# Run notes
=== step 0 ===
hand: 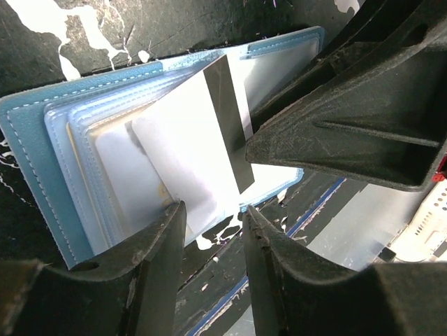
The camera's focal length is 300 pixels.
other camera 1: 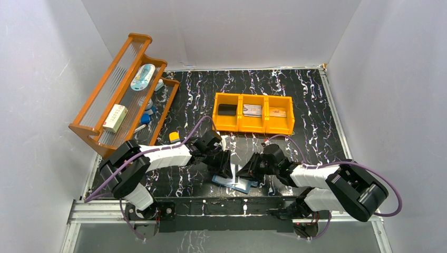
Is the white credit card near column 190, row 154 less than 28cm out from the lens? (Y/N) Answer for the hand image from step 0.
Y
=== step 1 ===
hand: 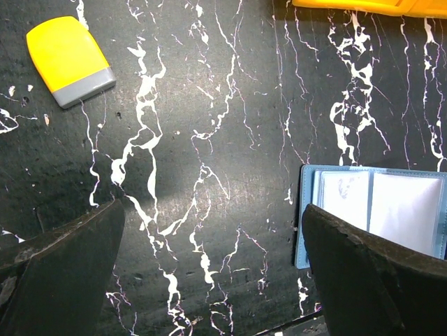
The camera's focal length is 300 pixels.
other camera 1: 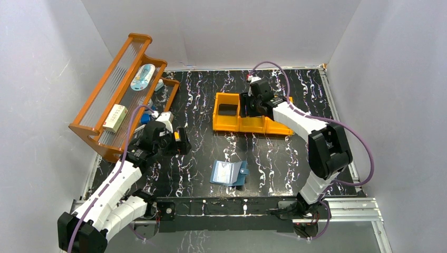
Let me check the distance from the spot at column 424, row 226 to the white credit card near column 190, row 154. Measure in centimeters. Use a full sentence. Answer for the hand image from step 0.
The spot at column 424, row 226 and the white credit card near column 190, row 154 sit about 72.2cm from each other.
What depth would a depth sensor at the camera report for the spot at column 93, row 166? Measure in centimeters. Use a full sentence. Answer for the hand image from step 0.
The spot at column 93, row 166 has a depth from the camera of 11.6cm.
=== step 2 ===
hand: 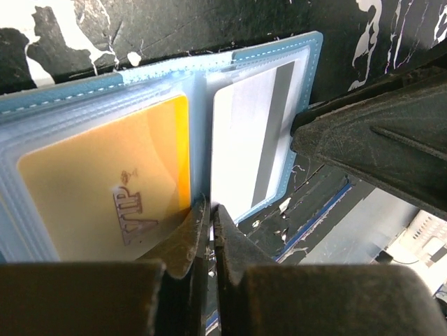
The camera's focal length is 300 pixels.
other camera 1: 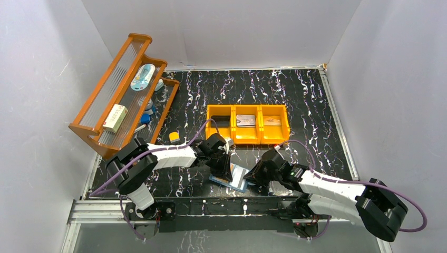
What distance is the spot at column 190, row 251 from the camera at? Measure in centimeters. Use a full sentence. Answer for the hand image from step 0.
The depth at the spot at column 190, row 251 is 19.3cm.
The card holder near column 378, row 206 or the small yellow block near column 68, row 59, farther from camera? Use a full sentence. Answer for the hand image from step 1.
Of the card holder near column 378, row 206 and the small yellow block near column 68, row 59, the one sitting further away is the card holder.
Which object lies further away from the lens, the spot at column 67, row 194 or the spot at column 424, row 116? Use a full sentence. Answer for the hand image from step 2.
Of the pair the spot at column 67, row 194 and the spot at column 424, row 116, the one farther out is the spot at column 424, row 116.
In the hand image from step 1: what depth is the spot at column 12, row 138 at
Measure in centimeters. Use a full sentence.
From where the picture was taken, the spot at column 12, row 138 is about 21.0cm away.
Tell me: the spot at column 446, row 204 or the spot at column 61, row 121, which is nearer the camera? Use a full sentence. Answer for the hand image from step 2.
Of the spot at column 446, row 204 and the spot at column 61, row 121, the lower depth value goes to the spot at column 61, row 121.
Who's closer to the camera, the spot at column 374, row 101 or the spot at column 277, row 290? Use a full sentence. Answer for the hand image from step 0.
Comparing how far the spot at column 374, row 101 and the spot at column 277, row 290 are from the camera, the nearer is the spot at column 277, row 290.
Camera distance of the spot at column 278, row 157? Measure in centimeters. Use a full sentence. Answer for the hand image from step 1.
Measured from the camera, the spot at column 278, row 157 is 28.8cm away.
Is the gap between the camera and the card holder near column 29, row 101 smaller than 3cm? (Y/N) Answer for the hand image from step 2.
N
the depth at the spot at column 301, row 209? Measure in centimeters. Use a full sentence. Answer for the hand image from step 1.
The spot at column 301, row 209 is at a depth of 29.6cm.
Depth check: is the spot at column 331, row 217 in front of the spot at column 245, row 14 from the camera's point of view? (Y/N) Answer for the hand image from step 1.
Y
